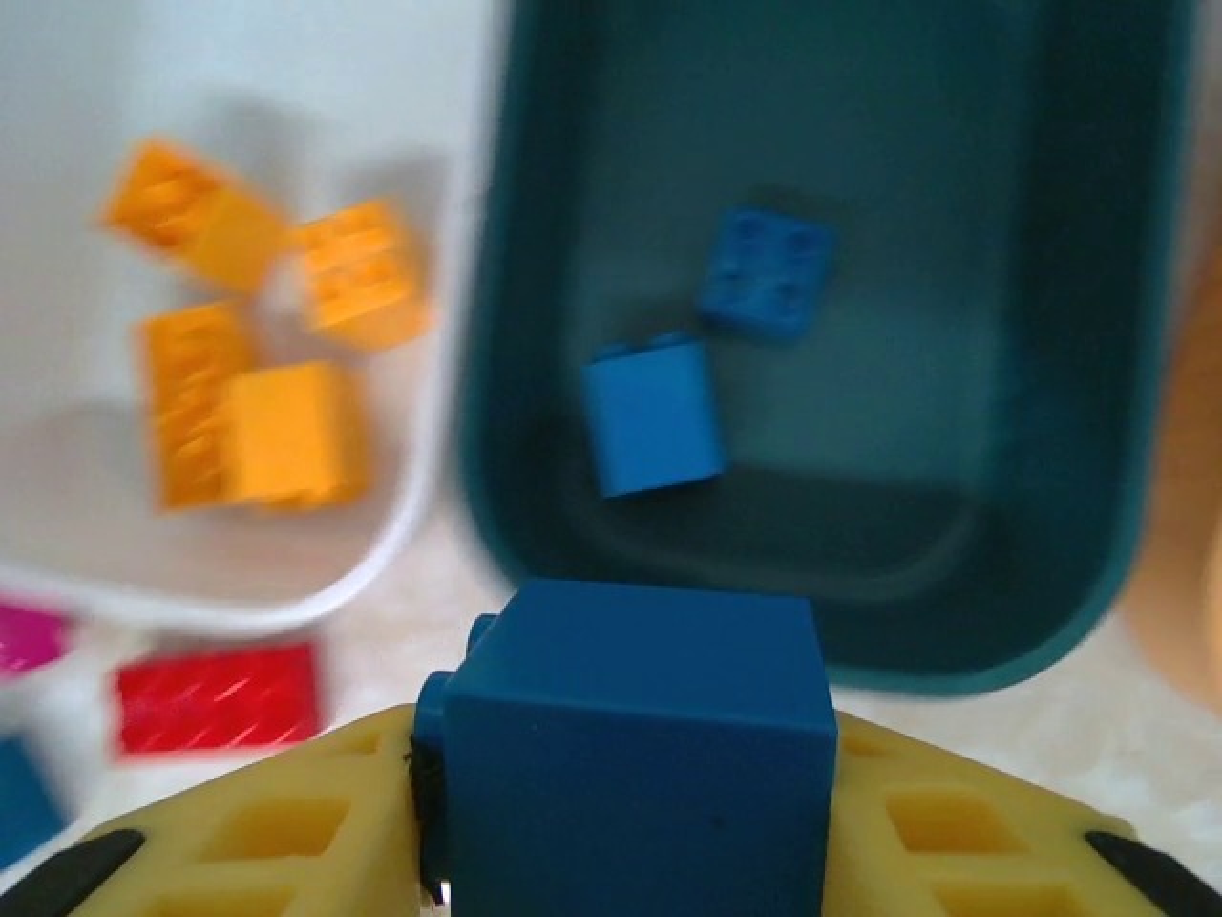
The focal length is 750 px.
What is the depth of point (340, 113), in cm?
25.9
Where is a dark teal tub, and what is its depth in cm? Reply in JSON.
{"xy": [917, 640], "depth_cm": 19.5}
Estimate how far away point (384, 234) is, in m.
0.215
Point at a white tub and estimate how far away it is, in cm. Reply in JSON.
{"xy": [382, 117], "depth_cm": 25.8}
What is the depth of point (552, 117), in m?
0.222
